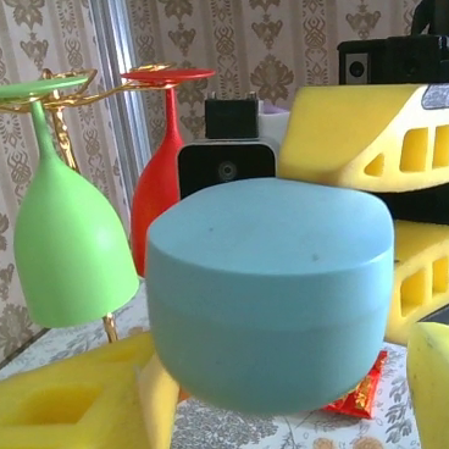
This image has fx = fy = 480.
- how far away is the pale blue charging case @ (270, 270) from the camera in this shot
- 5.9 cm
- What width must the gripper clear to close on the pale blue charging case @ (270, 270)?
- 3.5 cm
